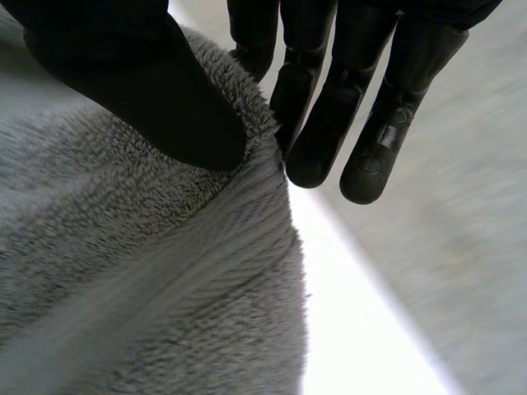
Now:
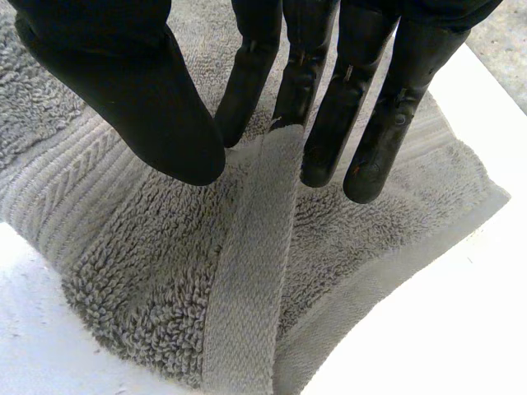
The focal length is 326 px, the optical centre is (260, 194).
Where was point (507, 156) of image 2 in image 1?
[347, 287]
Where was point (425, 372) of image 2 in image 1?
out of view
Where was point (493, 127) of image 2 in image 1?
[340, 262]
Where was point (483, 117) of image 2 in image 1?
[332, 255]
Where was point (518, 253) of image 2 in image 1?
[337, 374]
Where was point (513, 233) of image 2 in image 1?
[336, 357]
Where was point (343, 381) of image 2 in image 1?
out of view
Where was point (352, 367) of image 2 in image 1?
out of view
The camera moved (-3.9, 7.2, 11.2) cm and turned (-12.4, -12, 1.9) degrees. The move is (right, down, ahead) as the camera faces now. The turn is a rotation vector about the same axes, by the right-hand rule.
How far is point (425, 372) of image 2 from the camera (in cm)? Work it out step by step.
In image 1: out of view, so can't triangulate
Estimated depth ~ 16.8 cm
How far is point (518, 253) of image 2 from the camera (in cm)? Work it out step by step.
In image 1: (337, 374)
Lens distortion: small
Without the rotation = (337, 374) rotated by (12.4, 12, -1.9) degrees = (408, 296)
Disparity in x = 408 - 518 = -110 px
Pixels from centre = 408 - 260 = 148 px
Depth = (focal length * move right - pixels from centre * move ahead) / disparity = (326 * (-3.9) - 148 * 11.2) / (-110) = (-1271.4 - 1657.6) / (-110) = -2929 / (-110) = 26.6 cm
